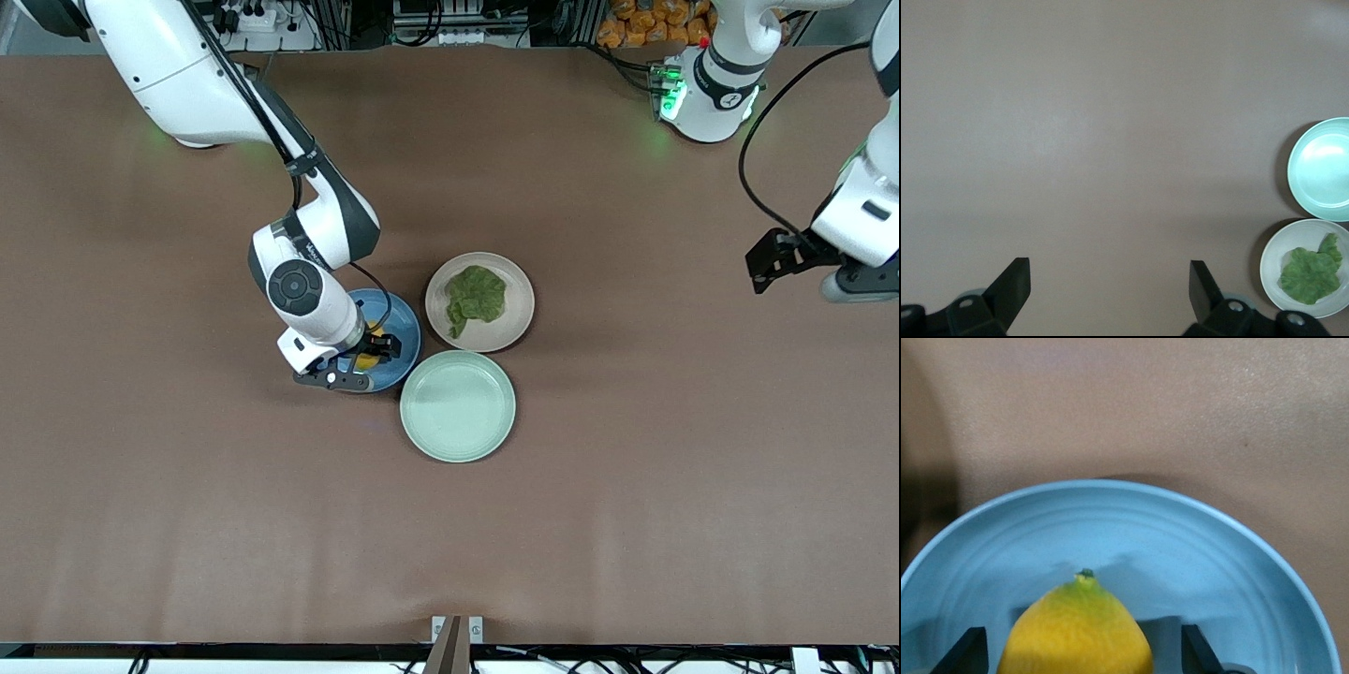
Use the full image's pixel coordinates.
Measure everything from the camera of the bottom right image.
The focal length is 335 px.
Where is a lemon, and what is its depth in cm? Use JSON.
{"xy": [1073, 654], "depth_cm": 11.1}
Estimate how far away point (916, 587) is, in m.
0.14
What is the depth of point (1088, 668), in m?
0.11
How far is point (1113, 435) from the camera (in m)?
0.14
